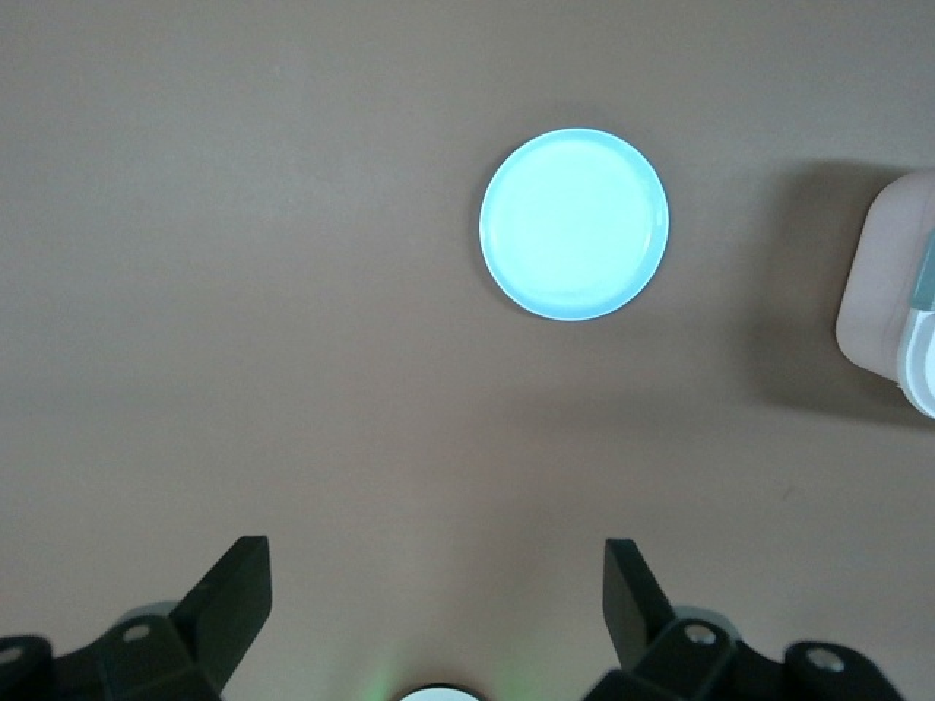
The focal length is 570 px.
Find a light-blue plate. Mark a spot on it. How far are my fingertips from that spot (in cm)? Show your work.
Where the fingertips would meet: pixel (436, 570), depth ≈ 16.4 cm
Light-blue plate: pixel (573, 211), depth ≈ 56.6 cm
Forward = object depth - fingertip depth = 56.6 - 16.4 = 40.2 cm
Right of the fingertips ≈ 11.2 cm
Down from the fingertips ≈ -20.8 cm
Total distance = √(forward² + right² + down²) = √(40.2² + 11.2² + (-20.8)²) = 46.6 cm
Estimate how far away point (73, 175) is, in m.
0.571
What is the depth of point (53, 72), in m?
0.551
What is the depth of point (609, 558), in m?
0.144
